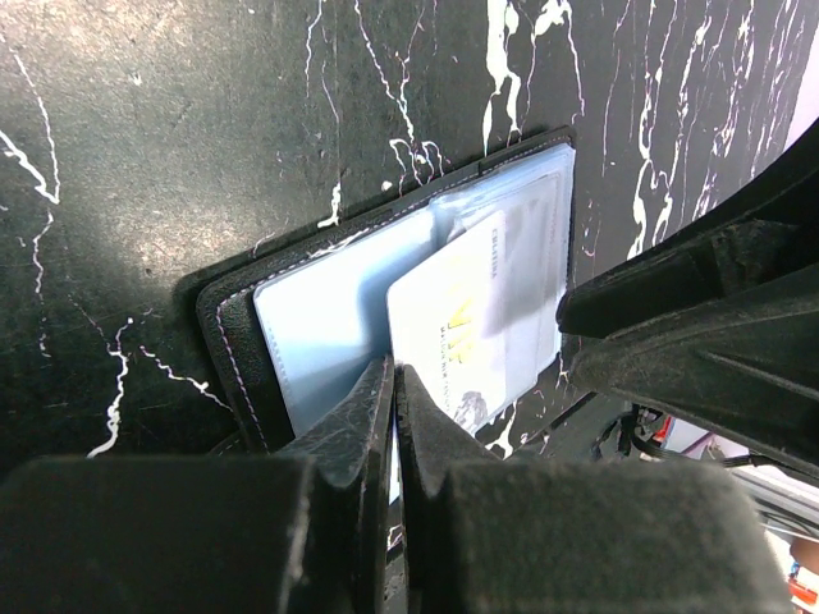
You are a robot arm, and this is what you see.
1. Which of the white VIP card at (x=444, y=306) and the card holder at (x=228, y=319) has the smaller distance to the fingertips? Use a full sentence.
Comparing distances from the fingertips to the white VIP card at (x=444, y=306) and to the card holder at (x=228, y=319), the shorter one belongs to the white VIP card.
